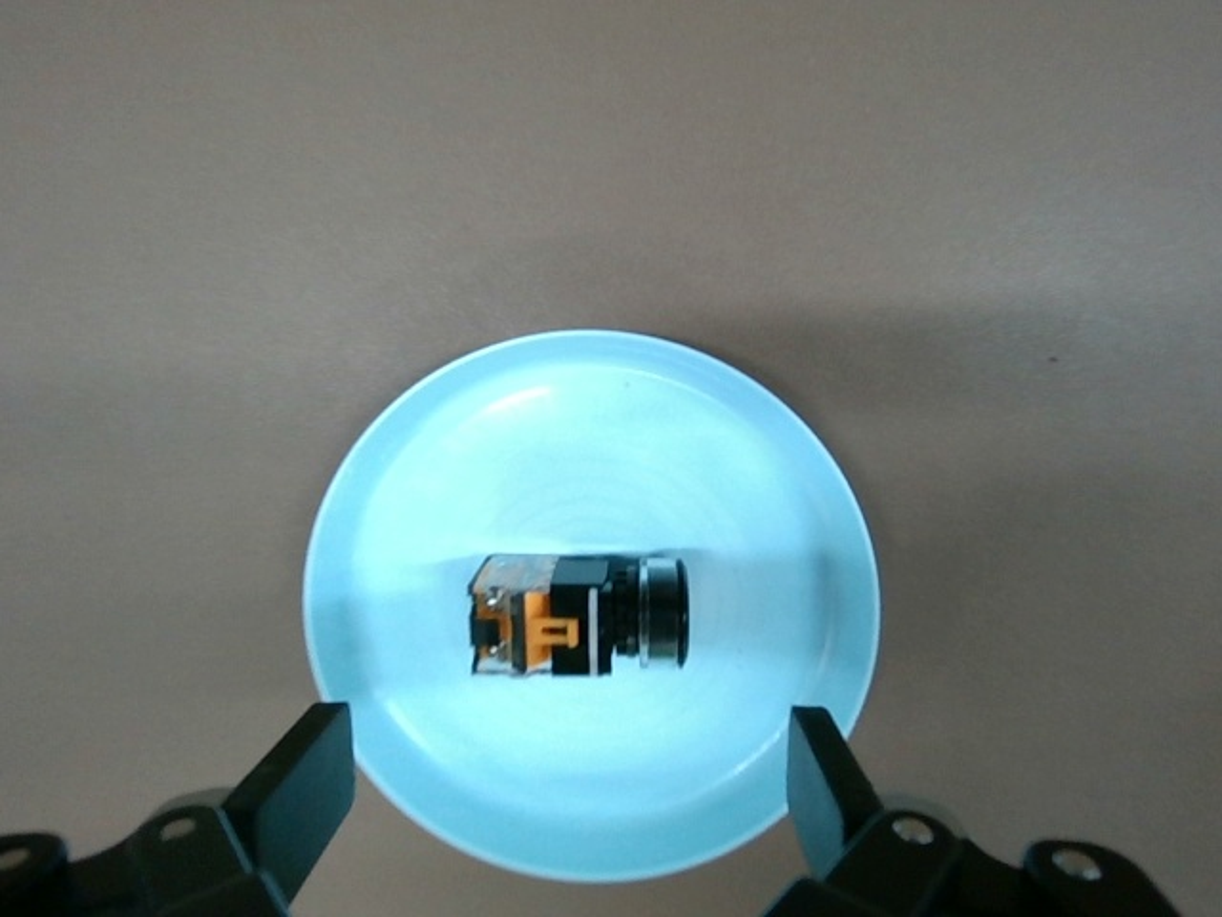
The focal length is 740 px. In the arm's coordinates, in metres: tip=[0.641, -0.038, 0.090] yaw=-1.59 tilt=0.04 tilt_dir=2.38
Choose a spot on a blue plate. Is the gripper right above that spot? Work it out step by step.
Blue plate: pixel (566, 440)
Spot straight below the gripper: (588, 652)
Offset right in the image ≈ -0.007 m
Offset up in the image ≈ 0.062 m
Image right, in the arm's axes = (cos(yaw), sin(yaw)) = (cos(-1.59), sin(-1.59)) = (-0.019, -1.000)
Image up, in the arm's axes = (-sin(yaw), cos(yaw)) = (1.000, -0.019)
Move = offset right * image right + offset up * image up = -0.007 * (-0.019, -1.000) + 0.062 * (1.000, -0.019) = (0.062, 0.006) m
Target = tip + move = (0.641, -0.038) + (0.062, 0.006) = (0.703, -0.032) m
Distance to move = sqrt(0.062^2 + 0.006^2) = 0.062 m
Lined up (within 0.02 m)? 0.062 >= 0.02, so no
